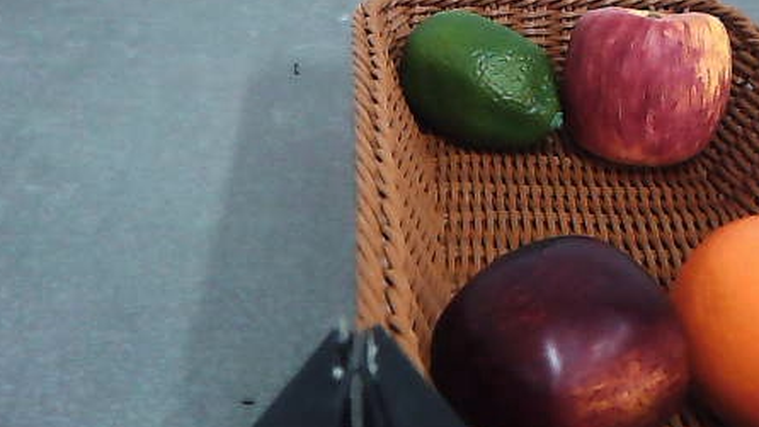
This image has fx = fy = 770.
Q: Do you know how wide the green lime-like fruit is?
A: Looks like 2.3 inches.
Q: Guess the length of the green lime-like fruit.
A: close to 3.2 inches
